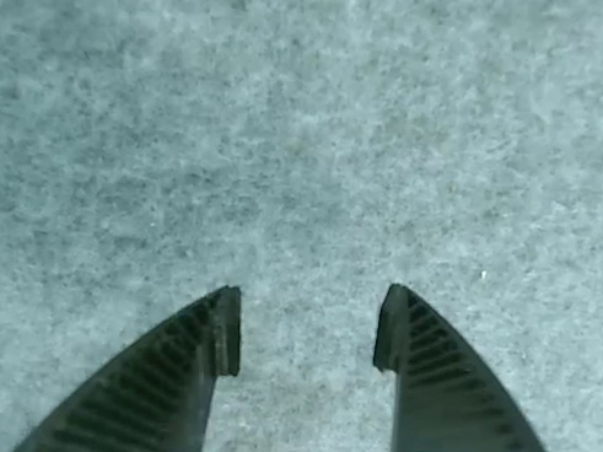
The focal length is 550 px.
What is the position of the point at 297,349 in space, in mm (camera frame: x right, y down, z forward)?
(-1, 33, 150)

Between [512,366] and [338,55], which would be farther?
[512,366]

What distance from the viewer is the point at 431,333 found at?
0.115m

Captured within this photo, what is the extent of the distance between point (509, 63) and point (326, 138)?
48 millimetres

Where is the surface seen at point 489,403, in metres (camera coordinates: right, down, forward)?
(0.032, 0.030, 0.097)

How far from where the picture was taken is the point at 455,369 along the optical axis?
0.106m

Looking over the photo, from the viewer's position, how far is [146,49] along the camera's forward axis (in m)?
0.131

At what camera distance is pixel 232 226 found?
0.142 meters

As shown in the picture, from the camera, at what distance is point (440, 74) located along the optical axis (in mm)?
136

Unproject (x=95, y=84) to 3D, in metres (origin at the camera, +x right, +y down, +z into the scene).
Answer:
(-0.050, -0.035, 0.132)

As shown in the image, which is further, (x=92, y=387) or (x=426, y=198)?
(x=426, y=198)

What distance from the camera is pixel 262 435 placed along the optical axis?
15.4 centimetres

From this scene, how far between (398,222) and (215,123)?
0.174 ft

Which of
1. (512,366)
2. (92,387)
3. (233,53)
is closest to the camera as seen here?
(92,387)

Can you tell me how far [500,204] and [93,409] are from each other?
10.7cm

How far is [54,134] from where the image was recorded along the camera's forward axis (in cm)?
13.4

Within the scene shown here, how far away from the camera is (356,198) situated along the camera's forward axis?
0.142m

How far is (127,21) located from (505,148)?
9.8 centimetres

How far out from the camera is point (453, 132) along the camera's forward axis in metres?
0.139

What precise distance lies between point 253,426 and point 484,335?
6.7cm

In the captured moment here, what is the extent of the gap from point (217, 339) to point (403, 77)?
0.077m

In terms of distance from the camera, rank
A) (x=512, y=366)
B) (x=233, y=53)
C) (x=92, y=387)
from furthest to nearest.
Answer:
(x=512, y=366), (x=233, y=53), (x=92, y=387)

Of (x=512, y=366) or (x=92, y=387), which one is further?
(x=512, y=366)
